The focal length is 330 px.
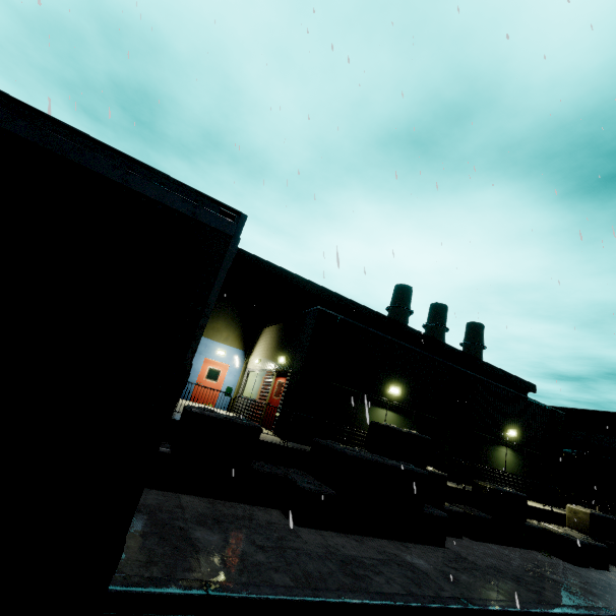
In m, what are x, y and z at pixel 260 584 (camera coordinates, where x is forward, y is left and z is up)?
(4.72, 0.68, -3.97)

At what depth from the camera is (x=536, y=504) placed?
51.5ft

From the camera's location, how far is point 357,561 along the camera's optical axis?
6.63 m

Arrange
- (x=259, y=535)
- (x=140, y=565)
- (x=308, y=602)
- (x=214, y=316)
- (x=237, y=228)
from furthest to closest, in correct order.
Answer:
(x=214, y=316) → (x=259, y=535) → (x=308, y=602) → (x=140, y=565) → (x=237, y=228)

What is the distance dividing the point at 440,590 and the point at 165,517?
548cm

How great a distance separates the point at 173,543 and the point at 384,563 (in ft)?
14.6

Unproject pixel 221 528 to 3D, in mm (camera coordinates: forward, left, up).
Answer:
(6303, 1682, -4231)

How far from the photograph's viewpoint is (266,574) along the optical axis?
5.10 metres

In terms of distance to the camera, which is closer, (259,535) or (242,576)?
(242,576)

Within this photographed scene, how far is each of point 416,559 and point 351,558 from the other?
214 cm

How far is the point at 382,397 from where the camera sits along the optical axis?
13859 mm

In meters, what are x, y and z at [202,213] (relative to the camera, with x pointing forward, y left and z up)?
(2.47, 0.81, 0.73)

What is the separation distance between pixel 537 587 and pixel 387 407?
6.73 metres

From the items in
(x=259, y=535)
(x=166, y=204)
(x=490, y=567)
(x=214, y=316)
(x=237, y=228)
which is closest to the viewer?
(x=166, y=204)

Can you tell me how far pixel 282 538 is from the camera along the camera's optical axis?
668 centimetres

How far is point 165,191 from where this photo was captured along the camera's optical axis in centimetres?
237

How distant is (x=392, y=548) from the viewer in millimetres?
8072

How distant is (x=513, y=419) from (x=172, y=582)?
1850 cm

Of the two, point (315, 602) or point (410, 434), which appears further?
point (410, 434)

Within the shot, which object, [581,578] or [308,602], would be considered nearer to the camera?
[308,602]

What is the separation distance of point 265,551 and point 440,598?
3302 millimetres

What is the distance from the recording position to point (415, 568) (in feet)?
23.5

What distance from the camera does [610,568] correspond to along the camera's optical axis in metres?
13.4
